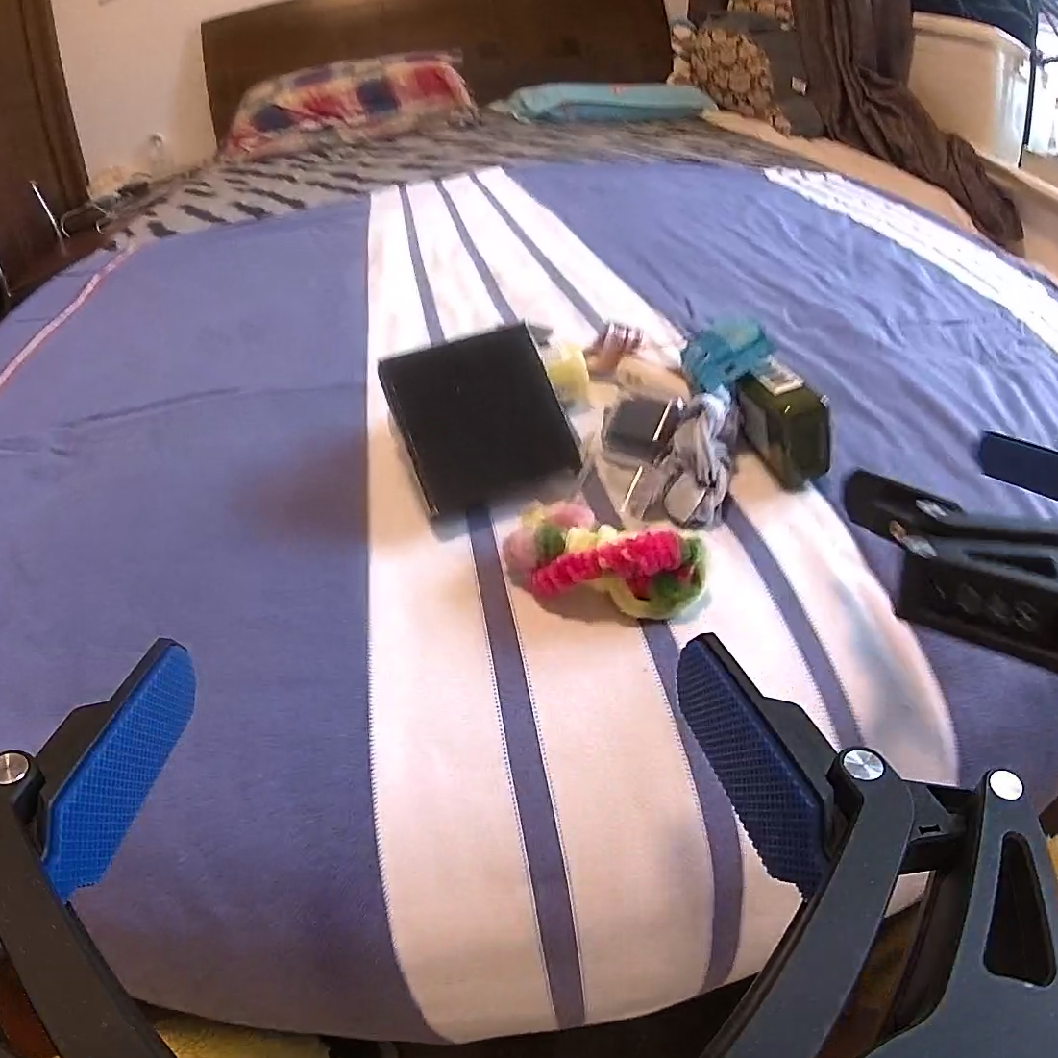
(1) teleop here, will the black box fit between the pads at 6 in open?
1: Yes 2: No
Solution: 1: Yes
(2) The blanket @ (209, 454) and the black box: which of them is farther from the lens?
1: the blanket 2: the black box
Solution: 1: the blanket
